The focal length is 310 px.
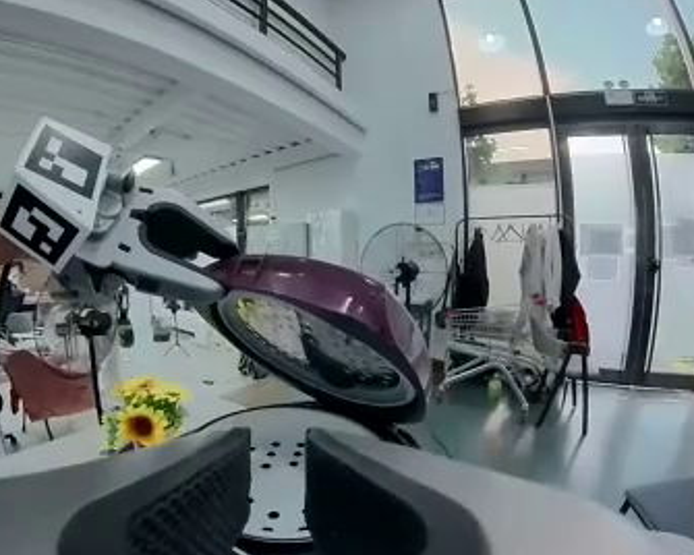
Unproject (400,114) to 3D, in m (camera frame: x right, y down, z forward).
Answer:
(0.628, -1.750, 3.239)

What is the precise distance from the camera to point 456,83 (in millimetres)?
3045

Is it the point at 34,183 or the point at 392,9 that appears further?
the point at 392,9

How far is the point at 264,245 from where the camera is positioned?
3677 millimetres

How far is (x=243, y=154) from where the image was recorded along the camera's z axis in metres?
4.018

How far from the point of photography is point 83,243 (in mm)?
178

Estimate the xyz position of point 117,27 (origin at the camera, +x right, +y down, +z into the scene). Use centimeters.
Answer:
(-113.5, -134.9, 110.3)

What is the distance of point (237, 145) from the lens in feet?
12.140

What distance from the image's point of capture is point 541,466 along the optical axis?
162.8cm

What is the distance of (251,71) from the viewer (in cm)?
196.9

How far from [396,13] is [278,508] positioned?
446.8cm

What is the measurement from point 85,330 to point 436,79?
3.872 metres

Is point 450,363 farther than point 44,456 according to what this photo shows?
Yes

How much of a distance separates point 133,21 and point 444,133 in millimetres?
2827

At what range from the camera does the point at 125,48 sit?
1.241 meters

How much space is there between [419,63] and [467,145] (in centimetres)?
105.0

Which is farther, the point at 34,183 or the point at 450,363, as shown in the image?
the point at 450,363

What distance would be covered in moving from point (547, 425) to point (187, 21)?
3.674 m

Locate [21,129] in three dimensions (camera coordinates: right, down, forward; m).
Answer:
(-3.238, -1.588, 1.971)

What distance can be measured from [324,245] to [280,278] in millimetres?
3139

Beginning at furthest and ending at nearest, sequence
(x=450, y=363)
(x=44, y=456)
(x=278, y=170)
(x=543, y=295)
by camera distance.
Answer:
(x=278, y=170), (x=450, y=363), (x=543, y=295), (x=44, y=456)

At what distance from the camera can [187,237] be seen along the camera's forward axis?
0.270 metres

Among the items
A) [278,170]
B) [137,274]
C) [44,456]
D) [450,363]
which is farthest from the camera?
[278,170]
